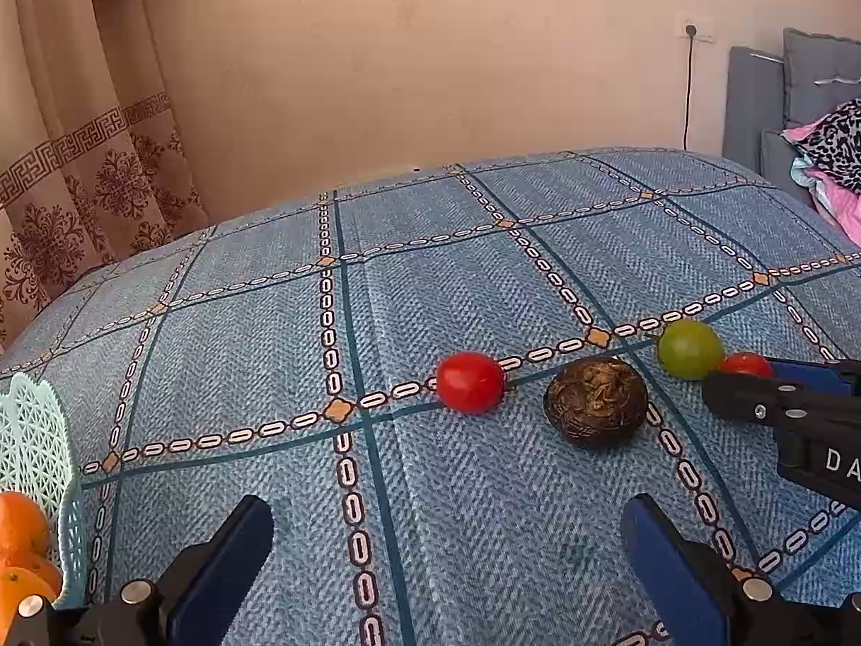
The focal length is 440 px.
open gripper how much for the red round tomato seen at [469, 378] in centimeters? Round it. Format: JSON
=> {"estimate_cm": 3}
how far away is the green round tomato seen at [689, 347] from the camera in this shot
(in centimeters) Round it. Format: JSON
=> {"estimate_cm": 17}
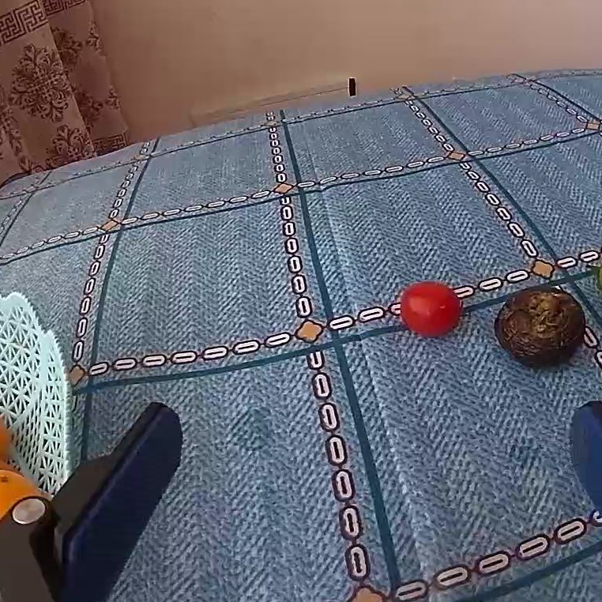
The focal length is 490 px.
how far away is the red round tomato seen at [427, 305] from the camera in this shot
(in centimeters) Round it. Format: JSON
=> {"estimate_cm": 22}
